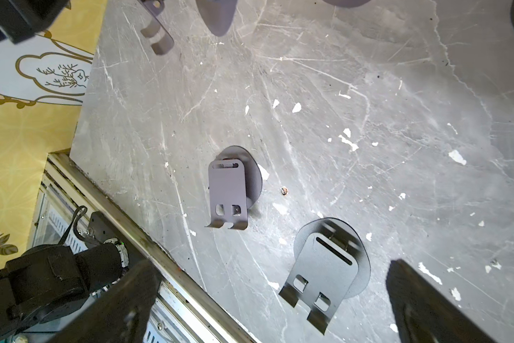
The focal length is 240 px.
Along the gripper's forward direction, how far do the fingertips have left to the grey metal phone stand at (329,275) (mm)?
In the gripper's forward direction, the gap from the tips to the grey metal phone stand at (329,275) measures 107 mm.
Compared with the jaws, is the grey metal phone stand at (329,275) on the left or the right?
For alignment with the grey metal phone stand at (329,275), the direction of travel is right.
